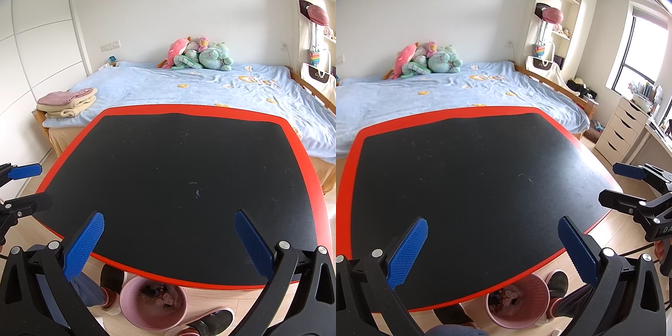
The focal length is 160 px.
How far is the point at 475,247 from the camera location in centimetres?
21.7

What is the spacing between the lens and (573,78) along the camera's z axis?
1848 mm

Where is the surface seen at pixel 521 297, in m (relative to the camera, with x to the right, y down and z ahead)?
(0.083, 0.519, 0.482)

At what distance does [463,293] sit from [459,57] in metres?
1.686

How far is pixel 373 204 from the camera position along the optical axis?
0.701 feet

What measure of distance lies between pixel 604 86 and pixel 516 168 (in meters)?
2.159

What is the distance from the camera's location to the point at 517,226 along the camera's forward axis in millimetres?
258

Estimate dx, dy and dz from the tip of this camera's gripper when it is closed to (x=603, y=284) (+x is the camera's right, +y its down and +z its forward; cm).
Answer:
(5.3, 0.8, -8.4)

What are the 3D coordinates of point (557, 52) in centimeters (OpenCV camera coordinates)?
(71.7, -149.3, 157.2)

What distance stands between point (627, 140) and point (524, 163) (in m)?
1.405

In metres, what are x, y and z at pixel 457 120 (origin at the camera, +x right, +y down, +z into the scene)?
(-0.139, -0.143, 0.450)

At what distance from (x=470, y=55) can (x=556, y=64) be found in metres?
0.995

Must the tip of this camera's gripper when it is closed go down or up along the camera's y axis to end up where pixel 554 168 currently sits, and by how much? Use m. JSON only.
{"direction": "up", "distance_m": 0.042}

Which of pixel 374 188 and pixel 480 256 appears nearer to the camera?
pixel 480 256

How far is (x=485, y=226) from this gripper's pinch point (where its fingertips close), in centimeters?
13.2

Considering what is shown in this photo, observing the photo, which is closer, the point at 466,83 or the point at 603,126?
the point at 466,83

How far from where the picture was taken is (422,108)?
58.7 centimetres

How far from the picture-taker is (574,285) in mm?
560

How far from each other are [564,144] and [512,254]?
0.384m

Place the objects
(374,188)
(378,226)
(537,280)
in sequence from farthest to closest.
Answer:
(537,280)
(374,188)
(378,226)

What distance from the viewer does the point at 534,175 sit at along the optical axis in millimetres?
356

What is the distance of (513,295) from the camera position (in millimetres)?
486

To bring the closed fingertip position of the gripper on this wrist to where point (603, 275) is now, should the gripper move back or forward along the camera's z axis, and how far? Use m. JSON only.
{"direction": "back", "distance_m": 0.079}

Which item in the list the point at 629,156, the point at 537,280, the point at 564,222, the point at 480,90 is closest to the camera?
the point at 564,222

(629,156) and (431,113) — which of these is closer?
(431,113)

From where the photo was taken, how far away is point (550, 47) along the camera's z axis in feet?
4.550

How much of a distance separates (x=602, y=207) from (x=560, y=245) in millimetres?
169
